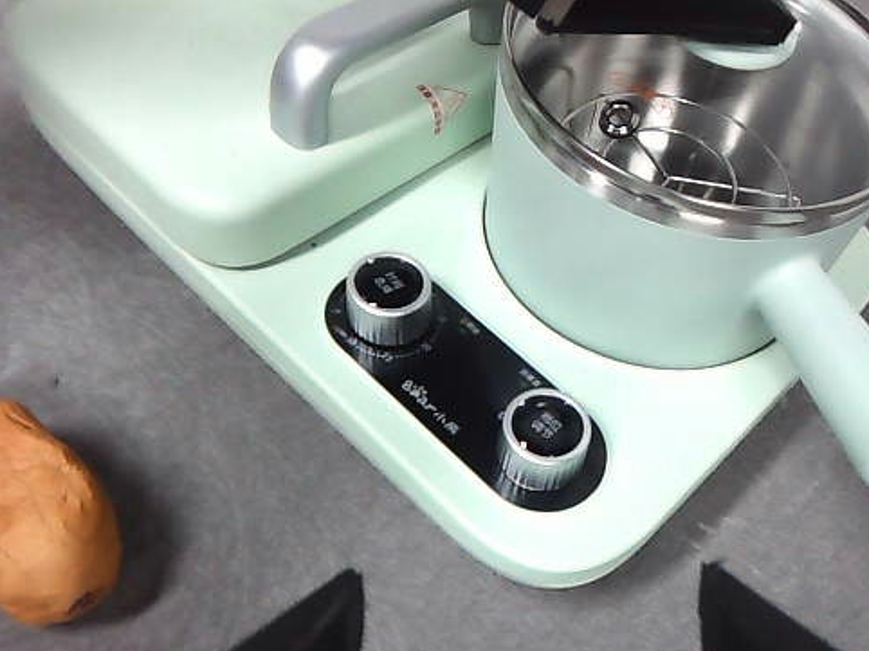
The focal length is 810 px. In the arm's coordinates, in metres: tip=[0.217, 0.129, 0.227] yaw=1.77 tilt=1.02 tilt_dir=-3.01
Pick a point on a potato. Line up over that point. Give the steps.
Potato: pixel (20, 511)
Spot straight below the gripper: below the image
Offset right in the image ≈ -0.161 m
Offset up in the image ≈ 0.088 m
Image right, in the arm's axes = (cos(yaw), sin(yaw)) = (cos(1.77), sin(1.77)) = (-0.198, 0.980)
Image up, in the arm's axes = (-sin(yaw), cos(yaw)) = (-0.980, -0.198)
Move = offset right * image right + offset up * image up = -0.161 * (-0.198, 0.980) + 0.088 * (-0.980, -0.198) = (-0.054, -0.175) m
New position = tip + move = (0.217, 0.129) + (-0.054, -0.175) = (0.163, -0.046) m
Distance to move = sqrt((-0.054)^2 + (-0.175)^2) = 0.183 m
Lined up before the move (within 0.02 m)? 0.183 >= 0.02, so no
